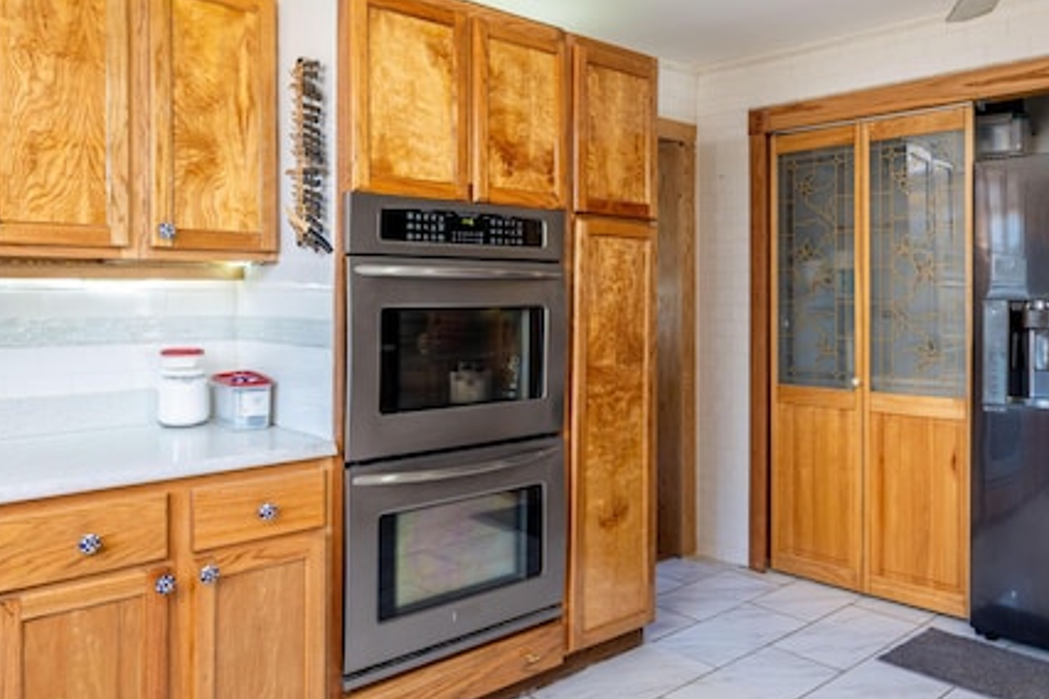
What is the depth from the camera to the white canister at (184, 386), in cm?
270.3
